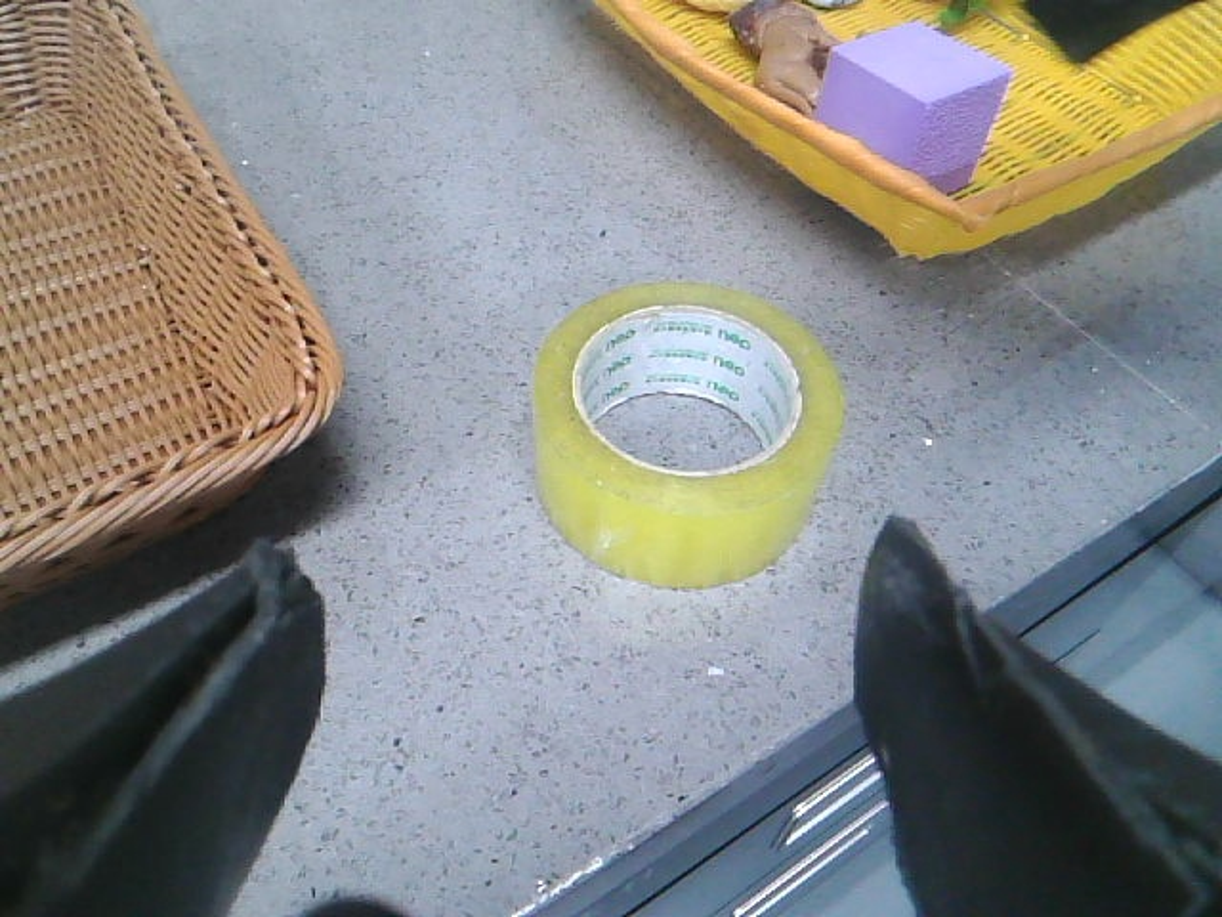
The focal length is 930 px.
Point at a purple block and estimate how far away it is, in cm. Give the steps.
Location: (909, 90)
Edge pixels: (830, 58), (987, 133)
Size in pixels = sqrt((987 - 830)^2 + (133 - 58)^2) = 174 px
Physical size ≈ 8.3 cm
Depth = focal length * physical size / size in pixels = 930 * 8.3 / 174 = 44.4 cm
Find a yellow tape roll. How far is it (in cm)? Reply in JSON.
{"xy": [663, 526], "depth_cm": 30.5}
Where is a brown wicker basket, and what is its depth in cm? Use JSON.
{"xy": [172, 362], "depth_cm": 37.2}
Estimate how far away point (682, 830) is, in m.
0.288
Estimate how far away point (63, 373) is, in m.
0.367
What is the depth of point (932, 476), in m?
0.371
